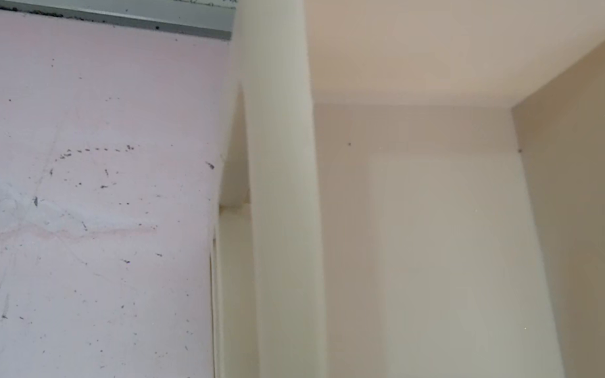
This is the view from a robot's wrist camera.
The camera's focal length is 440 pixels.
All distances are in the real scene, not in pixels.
distance from the point at (415, 32) to the point at (489, 231): 0.074 metres
distance from the point at (135, 165) to the point at (518, 45): 0.287 metres
distance from the point at (17, 96) to the point at (362, 23): 0.318 metres
